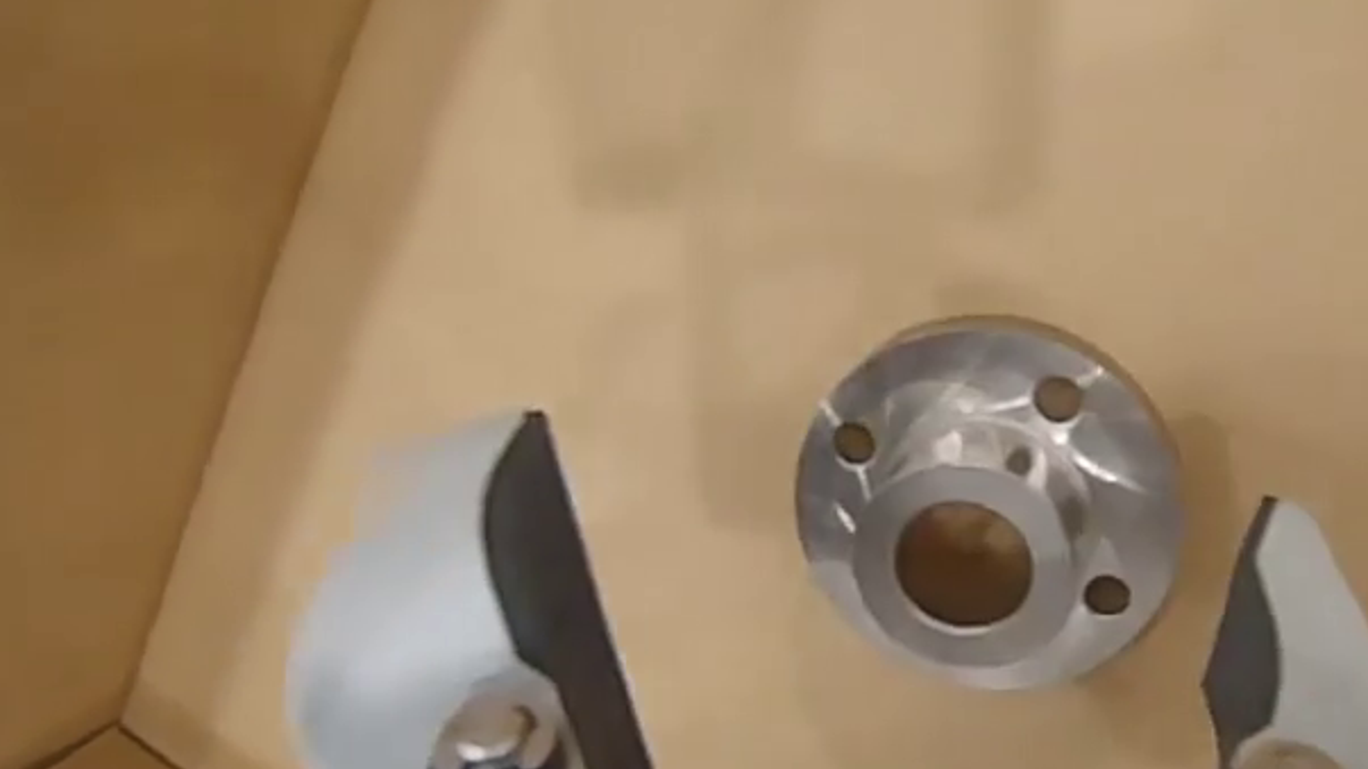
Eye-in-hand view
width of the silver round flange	5.1 cm.
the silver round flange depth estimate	15.2 cm.
